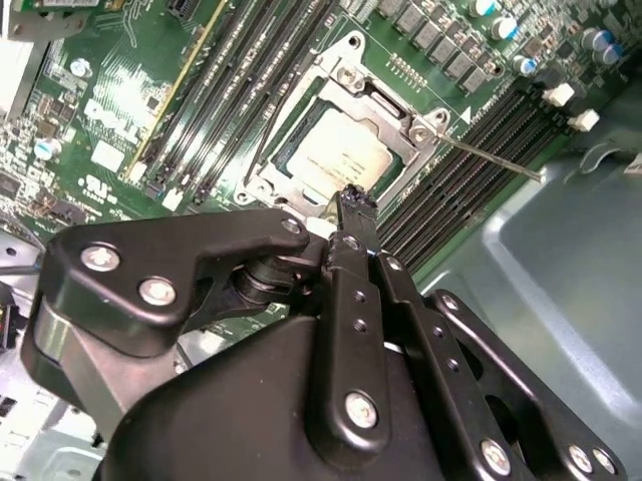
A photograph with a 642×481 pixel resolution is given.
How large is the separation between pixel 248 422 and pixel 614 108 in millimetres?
225

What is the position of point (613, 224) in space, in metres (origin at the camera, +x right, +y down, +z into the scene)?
(0.125, -0.006, 0.167)

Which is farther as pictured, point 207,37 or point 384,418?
point 207,37

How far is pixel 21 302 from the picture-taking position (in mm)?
258

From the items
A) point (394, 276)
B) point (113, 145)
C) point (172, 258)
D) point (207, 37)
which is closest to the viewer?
point (172, 258)

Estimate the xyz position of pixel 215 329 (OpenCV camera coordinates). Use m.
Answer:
(-0.069, 0.060, 0.261)

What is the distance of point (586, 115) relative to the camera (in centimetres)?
18.0

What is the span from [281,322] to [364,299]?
0.069 feet

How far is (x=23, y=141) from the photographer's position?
0.193m

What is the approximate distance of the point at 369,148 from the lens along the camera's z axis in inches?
7.68

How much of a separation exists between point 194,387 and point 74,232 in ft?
0.118

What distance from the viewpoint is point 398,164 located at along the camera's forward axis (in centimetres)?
20.4

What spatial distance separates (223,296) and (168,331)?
3.8 centimetres

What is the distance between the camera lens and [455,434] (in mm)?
68

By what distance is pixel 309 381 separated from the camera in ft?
0.236

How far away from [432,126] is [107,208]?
6.93 inches

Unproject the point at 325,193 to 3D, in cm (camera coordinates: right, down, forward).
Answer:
(0.3, -2.3, 20.6)

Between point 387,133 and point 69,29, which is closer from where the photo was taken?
point 69,29

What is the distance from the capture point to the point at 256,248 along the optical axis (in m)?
0.100

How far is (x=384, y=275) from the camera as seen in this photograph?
0.392ft

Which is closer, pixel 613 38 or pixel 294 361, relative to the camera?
pixel 294 361

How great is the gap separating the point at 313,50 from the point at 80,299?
0.498ft

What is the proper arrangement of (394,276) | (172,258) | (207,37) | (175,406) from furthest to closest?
1. (207,37)
2. (394,276)
3. (172,258)
4. (175,406)
